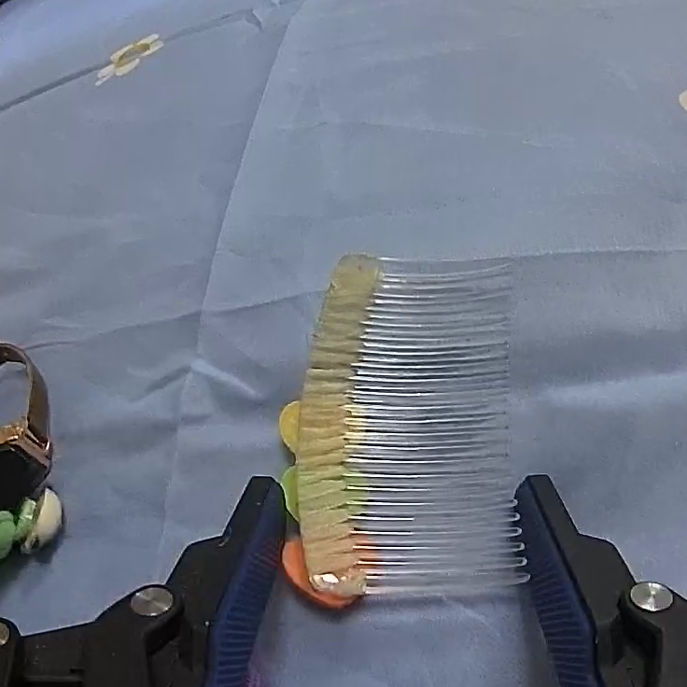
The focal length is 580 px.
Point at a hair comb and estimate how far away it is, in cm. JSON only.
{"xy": [412, 422], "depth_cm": 13.5}
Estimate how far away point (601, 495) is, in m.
0.116
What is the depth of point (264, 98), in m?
0.225
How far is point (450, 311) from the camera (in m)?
0.150
